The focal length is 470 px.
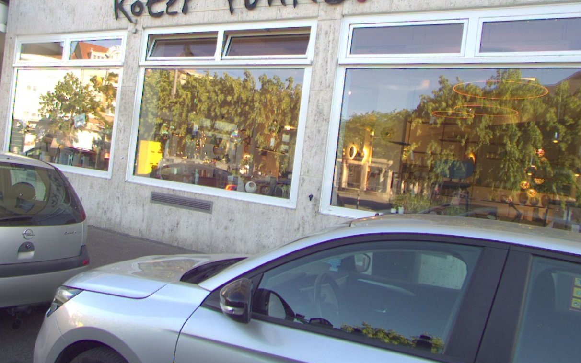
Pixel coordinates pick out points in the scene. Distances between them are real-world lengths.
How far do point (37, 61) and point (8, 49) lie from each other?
1034 mm

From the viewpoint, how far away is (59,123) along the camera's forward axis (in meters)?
10.7

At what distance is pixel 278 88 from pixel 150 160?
4.49 m

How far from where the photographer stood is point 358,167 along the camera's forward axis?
19.5 meters

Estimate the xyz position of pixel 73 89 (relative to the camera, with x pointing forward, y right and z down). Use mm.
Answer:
(10965, -5262, -2156)

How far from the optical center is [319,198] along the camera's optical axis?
6545 mm

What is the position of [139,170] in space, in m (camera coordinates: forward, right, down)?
(8.23, -2.71, -0.20)

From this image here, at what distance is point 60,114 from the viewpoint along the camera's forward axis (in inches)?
421

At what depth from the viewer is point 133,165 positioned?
8.03 meters

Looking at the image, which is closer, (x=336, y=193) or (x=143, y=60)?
(x=336, y=193)

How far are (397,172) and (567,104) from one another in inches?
178

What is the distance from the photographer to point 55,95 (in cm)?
1053

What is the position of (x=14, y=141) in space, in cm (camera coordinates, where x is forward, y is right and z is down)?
(967, -597, -85)

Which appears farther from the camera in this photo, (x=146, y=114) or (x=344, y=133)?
(x=146, y=114)

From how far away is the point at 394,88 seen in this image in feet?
38.3

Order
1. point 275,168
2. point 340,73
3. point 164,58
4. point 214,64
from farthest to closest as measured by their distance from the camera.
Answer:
point 275,168
point 164,58
point 214,64
point 340,73

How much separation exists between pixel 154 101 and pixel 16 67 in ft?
12.0

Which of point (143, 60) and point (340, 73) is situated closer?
point (340, 73)

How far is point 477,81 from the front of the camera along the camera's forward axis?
264 inches

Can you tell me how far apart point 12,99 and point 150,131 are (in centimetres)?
362

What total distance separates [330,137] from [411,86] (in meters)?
5.87

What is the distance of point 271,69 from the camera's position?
272 inches

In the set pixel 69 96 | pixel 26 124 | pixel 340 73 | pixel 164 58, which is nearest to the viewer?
pixel 340 73
